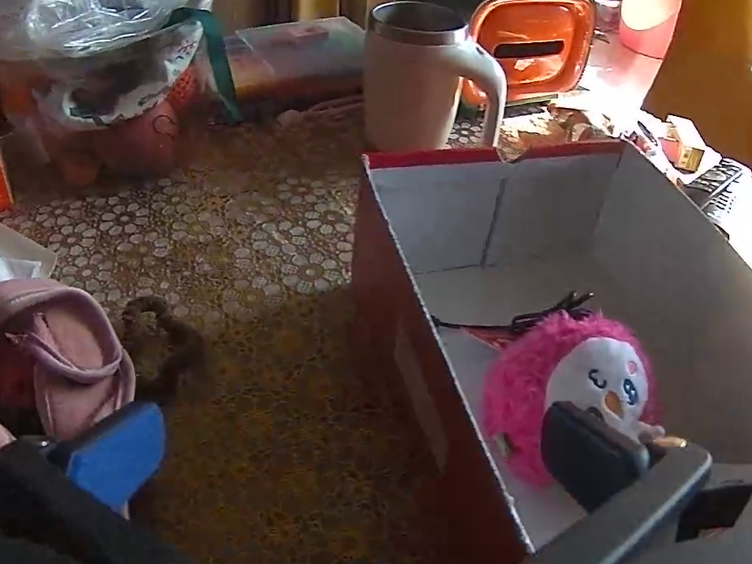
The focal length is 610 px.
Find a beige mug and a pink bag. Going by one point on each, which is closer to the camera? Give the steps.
Beige mug: at (421, 51), depth ≈ 47.5 cm
Pink bag: at (83, 377), depth ≈ 28.4 cm
Compare the depths: 28.4 < 47.5
Answer: pink bag
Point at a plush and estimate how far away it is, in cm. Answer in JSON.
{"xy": [588, 363], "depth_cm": 29.1}
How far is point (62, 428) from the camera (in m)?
0.274
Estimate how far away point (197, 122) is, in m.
0.548
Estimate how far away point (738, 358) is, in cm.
32.9
